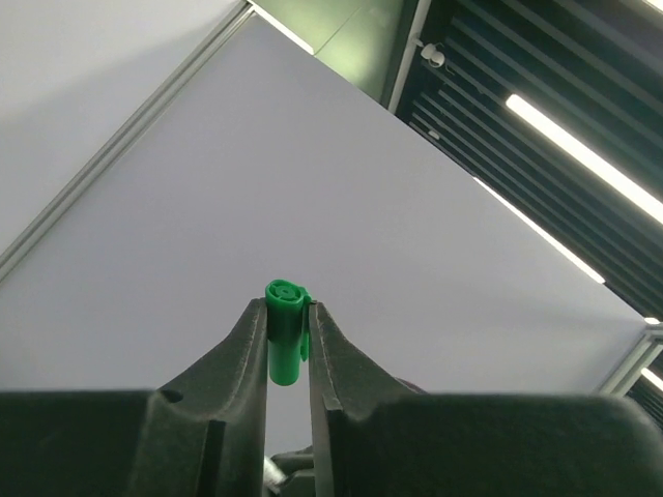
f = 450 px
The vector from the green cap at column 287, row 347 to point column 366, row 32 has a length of 2.5 m.
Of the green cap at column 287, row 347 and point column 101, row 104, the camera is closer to the green cap at column 287, row 347.
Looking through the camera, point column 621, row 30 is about 1.9 m away.
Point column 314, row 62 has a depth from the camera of 1.0 m.
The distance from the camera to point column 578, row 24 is 2.0 m.
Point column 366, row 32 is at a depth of 2.3 m.
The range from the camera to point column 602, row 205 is 2.9 m.
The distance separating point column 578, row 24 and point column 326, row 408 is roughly 2.4 m.
